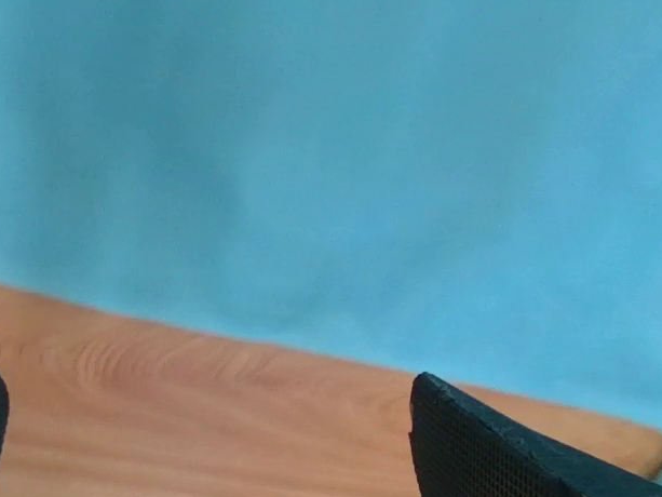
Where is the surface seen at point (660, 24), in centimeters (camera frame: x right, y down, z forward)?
(10.1, -7.0, 24.6)

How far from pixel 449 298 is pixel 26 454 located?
163 mm

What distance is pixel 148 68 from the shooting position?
202 mm

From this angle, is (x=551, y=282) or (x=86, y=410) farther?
(x=551, y=282)

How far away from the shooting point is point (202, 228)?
0.737ft

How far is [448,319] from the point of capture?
265mm

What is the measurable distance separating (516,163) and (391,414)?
10.2 centimetres

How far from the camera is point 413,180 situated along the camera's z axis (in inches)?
9.47

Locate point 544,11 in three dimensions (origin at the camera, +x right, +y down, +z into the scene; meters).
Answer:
(0.063, -0.072, 0.233)

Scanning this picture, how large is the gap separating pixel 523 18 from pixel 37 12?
0.145 metres

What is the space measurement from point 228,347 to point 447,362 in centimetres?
8.4

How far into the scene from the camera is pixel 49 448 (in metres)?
0.236

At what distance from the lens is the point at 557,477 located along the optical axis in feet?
0.308

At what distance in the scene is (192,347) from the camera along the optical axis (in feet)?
0.784

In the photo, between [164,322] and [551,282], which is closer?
[164,322]

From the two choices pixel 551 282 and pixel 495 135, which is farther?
pixel 551 282

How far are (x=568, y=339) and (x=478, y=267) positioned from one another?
0.174 ft

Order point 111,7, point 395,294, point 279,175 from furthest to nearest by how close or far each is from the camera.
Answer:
point 395,294 > point 279,175 > point 111,7

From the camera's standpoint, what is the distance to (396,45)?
22.3 cm

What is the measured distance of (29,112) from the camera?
196 millimetres

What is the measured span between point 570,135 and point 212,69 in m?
0.122

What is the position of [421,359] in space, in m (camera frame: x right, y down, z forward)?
(0.033, 0.042, 0.268)

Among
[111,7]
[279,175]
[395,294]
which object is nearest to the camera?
[111,7]
